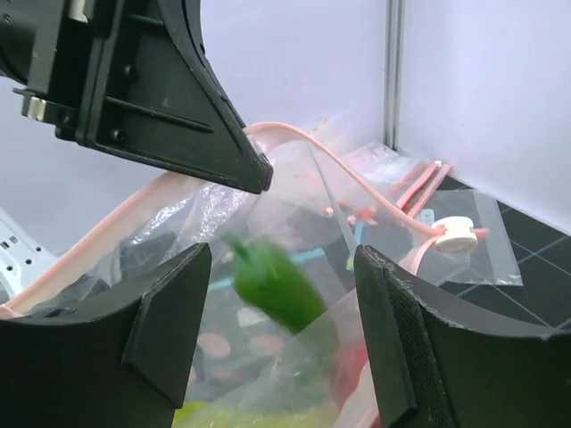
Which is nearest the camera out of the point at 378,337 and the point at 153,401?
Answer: point at 153,401
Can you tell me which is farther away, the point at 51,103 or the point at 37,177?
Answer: point at 37,177
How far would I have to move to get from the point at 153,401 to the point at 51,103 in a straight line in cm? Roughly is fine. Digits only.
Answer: 12
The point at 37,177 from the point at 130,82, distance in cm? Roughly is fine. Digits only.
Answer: 61
